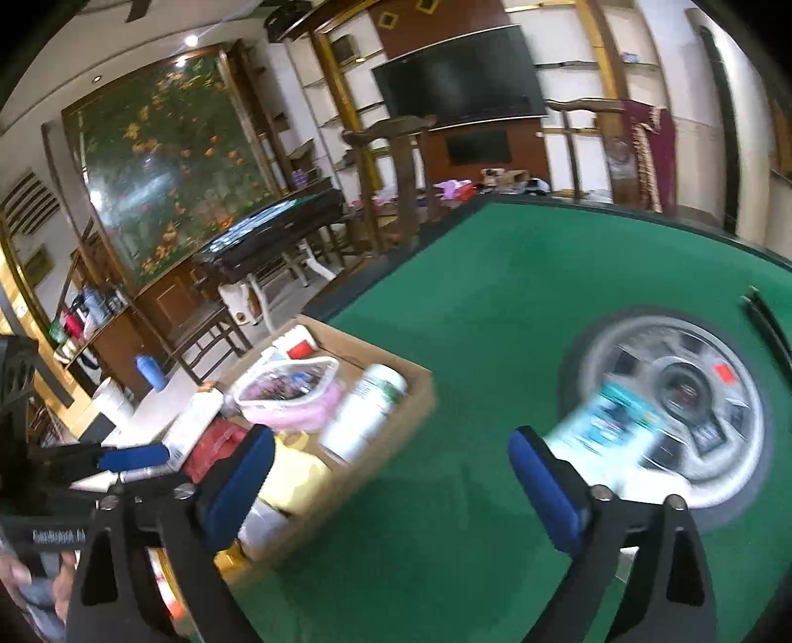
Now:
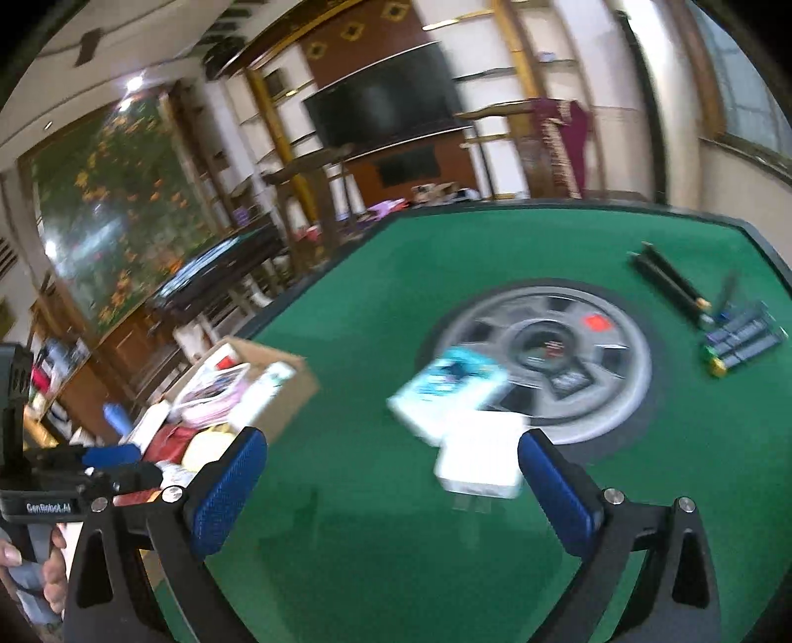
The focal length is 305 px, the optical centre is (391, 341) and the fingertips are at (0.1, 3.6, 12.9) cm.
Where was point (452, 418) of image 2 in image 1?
[621, 477]
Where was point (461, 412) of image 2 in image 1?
[627, 468]
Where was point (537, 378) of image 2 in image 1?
[681, 429]
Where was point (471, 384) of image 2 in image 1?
[638, 435]
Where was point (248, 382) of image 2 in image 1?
[341, 387]
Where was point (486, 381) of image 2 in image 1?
[648, 432]
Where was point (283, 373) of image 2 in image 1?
[393, 383]
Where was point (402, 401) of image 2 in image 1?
[565, 448]
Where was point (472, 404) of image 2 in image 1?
[635, 458]
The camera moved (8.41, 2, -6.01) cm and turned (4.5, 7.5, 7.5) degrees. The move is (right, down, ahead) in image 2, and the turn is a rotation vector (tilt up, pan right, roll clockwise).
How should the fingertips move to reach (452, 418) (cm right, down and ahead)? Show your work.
Match in image 1: (621, 477)
Lens distortion: too large to triangulate
Depth ~ 19.6 cm
Right of the camera ~ 4.0 cm
Down from the camera ~ 5.1 cm
From the fingertips = (right, down, depth) - fingertips = (4.0, 5.1, 19.6) - (0.1, 3.6, 12.9) = (3.9, 1.5, 6.7) cm
Between the fingers? no
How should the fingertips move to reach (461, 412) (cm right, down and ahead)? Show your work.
Match in image 1: (627, 468)
Lens distortion: too large to triangulate
Depth ~ 19.6 cm
Right of the camera ~ 4.7 cm
Down from the camera ~ 4.8 cm
From the fingertips = (right, down, depth) - fingertips = (4.7, 4.8, 19.6) - (0.1, 3.6, 12.9) = (4.6, 1.2, 6.7) cm
Between the fingers? no
